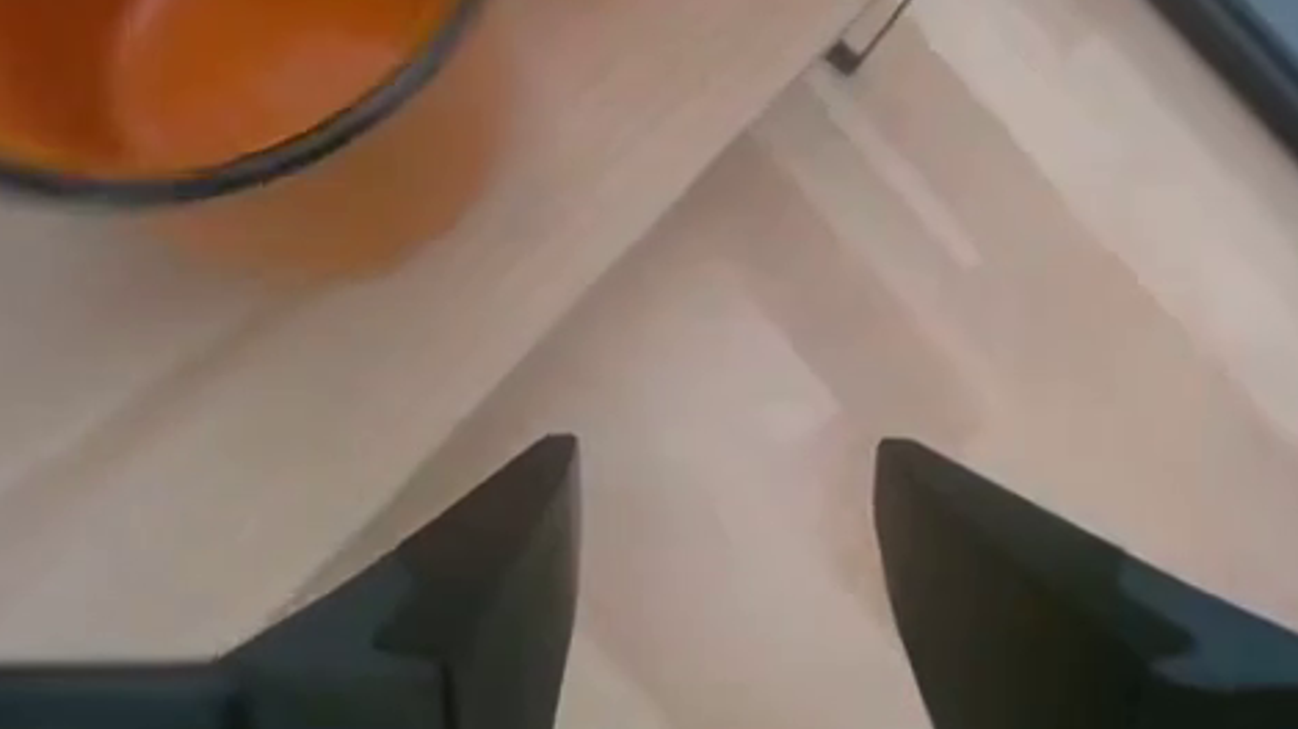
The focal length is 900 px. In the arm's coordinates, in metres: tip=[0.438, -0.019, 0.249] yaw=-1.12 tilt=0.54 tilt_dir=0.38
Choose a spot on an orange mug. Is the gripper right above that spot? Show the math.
Orange mug: at (139, 9)
Spot straight below the gripper: (658, 496)
Offset right in the picture ≈ -0.128 m
Offset up in the picture ≈ 0.108 m
Picture right, in the arm's axes = (cos(yaw), sin(yaw)) = (cos(-1.12), sin(-1.12)) = (0.436, -0.900)
Picture up, in the arm's axes = (-sin(yaw), cos(yaw)) = (0.900, 0.436)
Move = offset right * picture right + offset up * picture up = -0.128 * (0.436, -0.900) + 0.108 * (0.900, 0.436) = (0.041, 0.162) m
New position = tip + move = (0.438, -0.019) + (0.041, 0.162) = (0.479, 0.143) m
Length of the move = sqrt(0.041^2 + 0.162^2) = 0.167 m
Lined up (within 0.02 m)? 0.167 >= 0.02, so no
